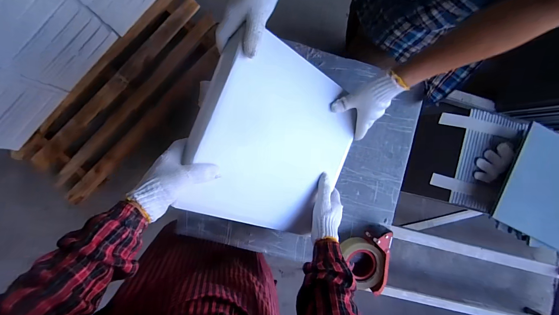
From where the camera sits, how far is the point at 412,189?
3.126 feet

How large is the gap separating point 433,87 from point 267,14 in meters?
0.464

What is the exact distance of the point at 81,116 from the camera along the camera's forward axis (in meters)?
1.071

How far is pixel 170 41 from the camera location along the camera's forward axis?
3.673ft

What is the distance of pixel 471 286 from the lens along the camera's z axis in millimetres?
1233

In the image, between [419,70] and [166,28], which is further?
[166,28]

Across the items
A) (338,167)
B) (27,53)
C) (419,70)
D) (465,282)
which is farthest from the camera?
(465,282)

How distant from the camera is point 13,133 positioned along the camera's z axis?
973 millimetres

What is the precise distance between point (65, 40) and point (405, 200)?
5.133 ft

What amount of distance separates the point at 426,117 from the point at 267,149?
68.3cm

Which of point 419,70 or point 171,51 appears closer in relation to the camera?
point 419,70

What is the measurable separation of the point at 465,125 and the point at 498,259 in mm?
692

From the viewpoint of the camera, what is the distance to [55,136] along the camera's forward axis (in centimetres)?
106.0

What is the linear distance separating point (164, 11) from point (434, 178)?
4.086ft

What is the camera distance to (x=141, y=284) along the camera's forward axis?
47.4 centimetres

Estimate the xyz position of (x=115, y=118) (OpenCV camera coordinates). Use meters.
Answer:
(-0.705, -0.166, 1.091)

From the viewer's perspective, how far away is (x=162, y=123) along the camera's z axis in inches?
42.89

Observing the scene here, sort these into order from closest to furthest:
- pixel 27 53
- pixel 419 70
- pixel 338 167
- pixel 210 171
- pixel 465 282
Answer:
pixel 210 171
pixel 419 70
pixel 338 167
pixel 27 53
pixel 465 282

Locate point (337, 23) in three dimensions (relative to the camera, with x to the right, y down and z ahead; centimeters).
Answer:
(27.2, -62.5, 118.7)

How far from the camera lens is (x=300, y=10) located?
1.137 meters

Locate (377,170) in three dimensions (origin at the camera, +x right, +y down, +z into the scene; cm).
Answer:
(24.2, 3.2, 62.8)

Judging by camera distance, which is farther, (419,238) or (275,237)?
(419,238)

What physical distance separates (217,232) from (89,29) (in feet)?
3.019
